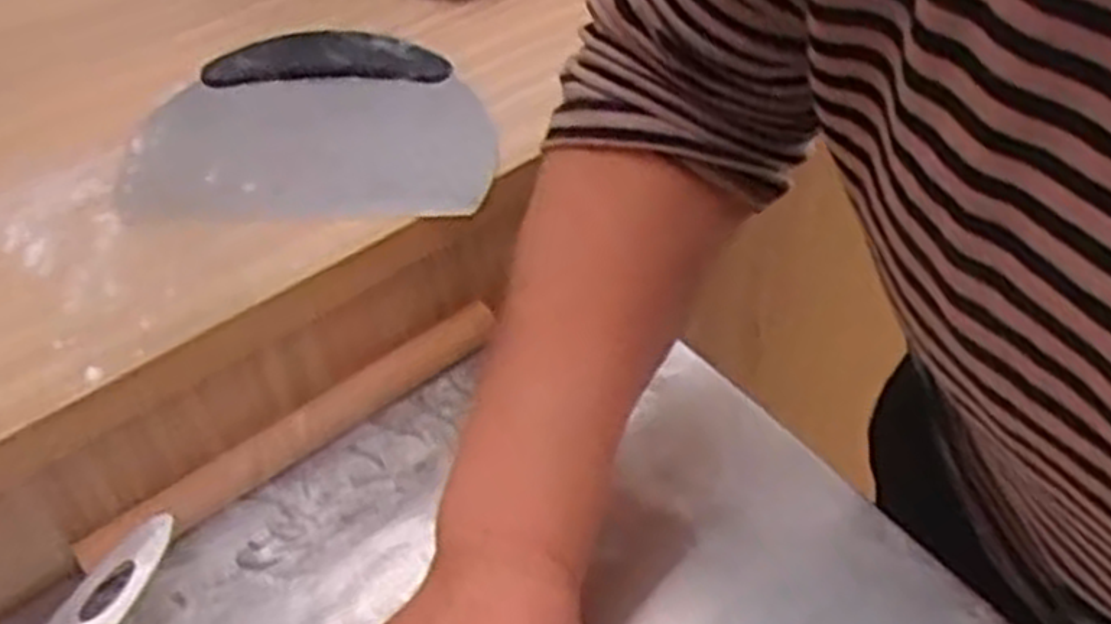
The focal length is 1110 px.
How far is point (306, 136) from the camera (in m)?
0.494
